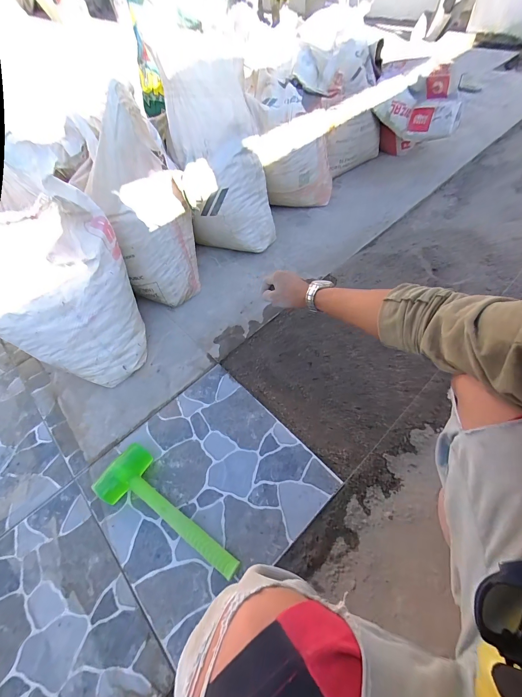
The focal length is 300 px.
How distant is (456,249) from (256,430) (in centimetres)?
81.3

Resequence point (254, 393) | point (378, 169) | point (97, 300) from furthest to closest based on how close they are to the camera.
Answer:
point (378, 169), point (254, 393), point (97, 300)

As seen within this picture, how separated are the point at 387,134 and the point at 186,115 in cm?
77.9

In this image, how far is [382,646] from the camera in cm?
25.5

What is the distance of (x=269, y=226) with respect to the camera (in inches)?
37.23

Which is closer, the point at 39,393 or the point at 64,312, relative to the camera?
the point at 64,312

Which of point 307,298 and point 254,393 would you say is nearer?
point 307,298

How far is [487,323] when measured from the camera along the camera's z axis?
0.311 metres

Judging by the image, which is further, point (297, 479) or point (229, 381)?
point (229, 381)

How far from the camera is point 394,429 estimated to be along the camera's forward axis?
65.7 cm

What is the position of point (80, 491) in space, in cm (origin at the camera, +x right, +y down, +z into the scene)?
(-37.6, 29.9, 62.9)

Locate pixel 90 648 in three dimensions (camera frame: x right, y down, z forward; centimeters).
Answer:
(-27.8, 48.9, 49.2)

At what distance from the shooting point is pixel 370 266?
2.953 feet

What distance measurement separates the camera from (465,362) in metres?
0.339

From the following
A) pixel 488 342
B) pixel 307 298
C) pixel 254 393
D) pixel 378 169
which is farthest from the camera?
pixel 378 169

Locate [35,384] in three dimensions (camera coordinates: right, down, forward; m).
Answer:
(-0.583, 0.094, 0.777)

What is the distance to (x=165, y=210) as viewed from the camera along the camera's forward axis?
77.6 cm

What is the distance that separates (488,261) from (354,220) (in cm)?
43.8

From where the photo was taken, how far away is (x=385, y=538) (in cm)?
56.9

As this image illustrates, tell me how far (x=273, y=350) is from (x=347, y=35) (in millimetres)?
1211

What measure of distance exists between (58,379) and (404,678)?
0.855 m

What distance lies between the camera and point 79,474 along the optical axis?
64.9 cm

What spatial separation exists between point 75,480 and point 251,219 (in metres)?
0.801
